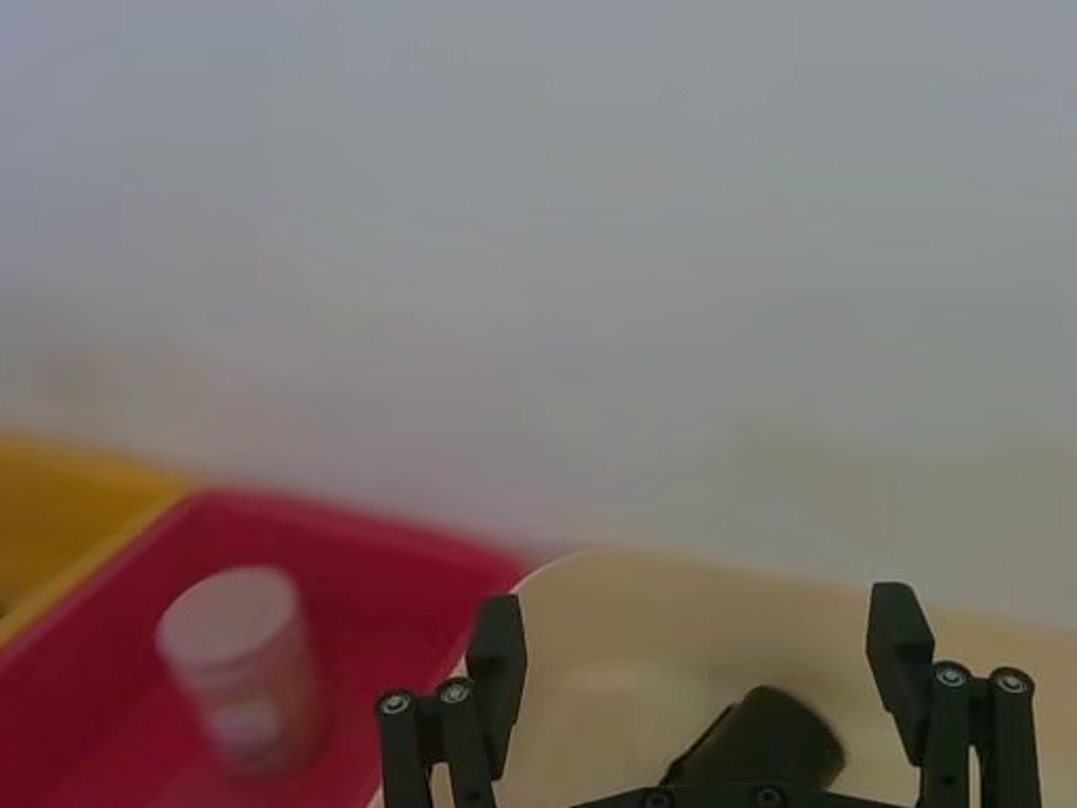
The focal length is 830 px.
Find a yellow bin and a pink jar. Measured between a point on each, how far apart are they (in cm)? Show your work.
Yellow bin: at (64, 504), depth: about 42.9 cm
Pink jar: at (231, 641), depth: about 31.2 cm
Offset in the image plane: about 15.6 cm
Depth offset = 42.9 - 31.2 = 11.7 cm
Straight-line distance = sqrt(offset in the image plane^2 + depth offset^2) = sqrt(15.6^2 + 11.7^2) = 19.5 cm
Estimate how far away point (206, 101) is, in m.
0.315
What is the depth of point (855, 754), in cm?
37.0
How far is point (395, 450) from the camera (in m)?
0.394
